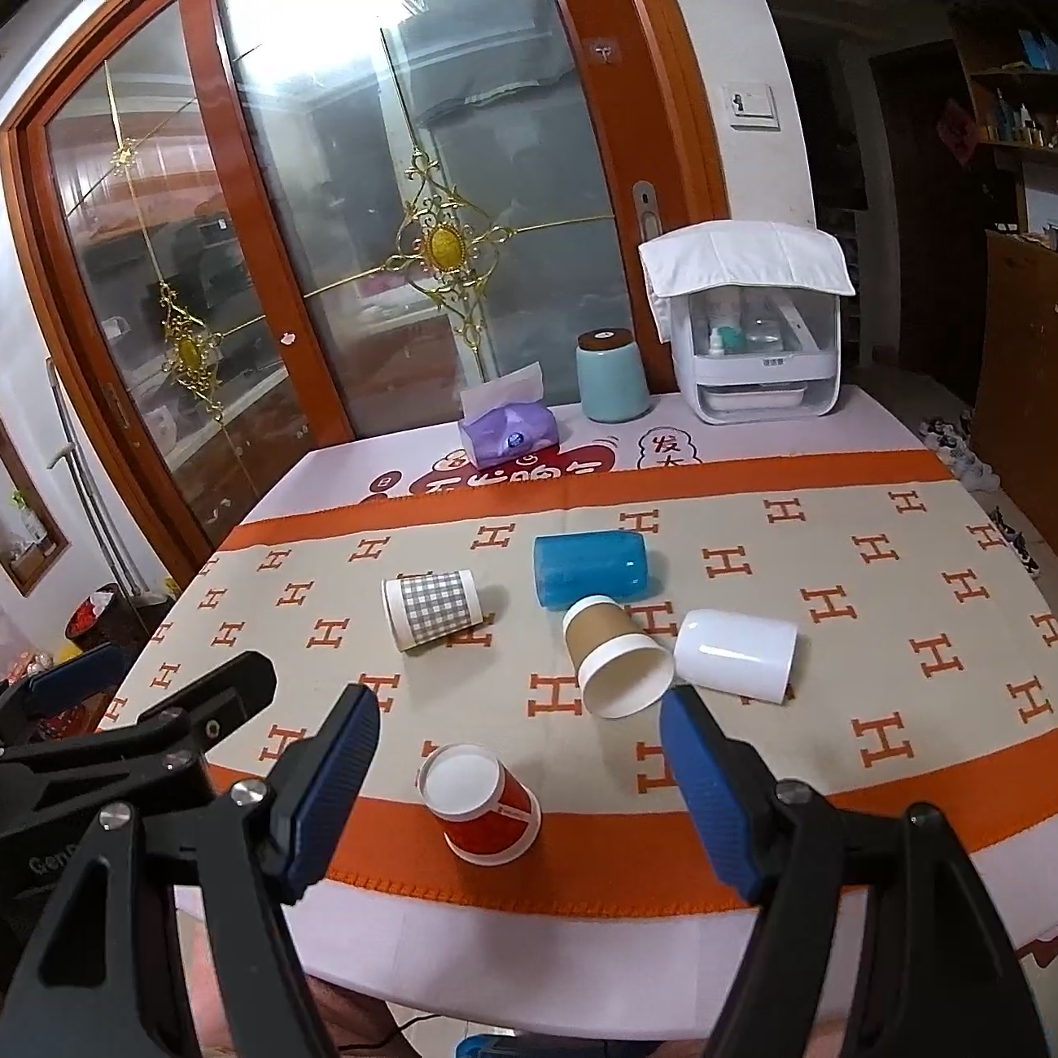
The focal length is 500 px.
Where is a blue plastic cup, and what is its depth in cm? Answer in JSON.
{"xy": [574, 563], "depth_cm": 44.6}
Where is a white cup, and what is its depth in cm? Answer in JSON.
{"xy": [727, 652], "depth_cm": 33.8}
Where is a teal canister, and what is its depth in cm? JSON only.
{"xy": [609, 369], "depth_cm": 70.8}
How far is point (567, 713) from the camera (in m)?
0.385
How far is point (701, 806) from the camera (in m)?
0.090
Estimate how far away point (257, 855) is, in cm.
6.4
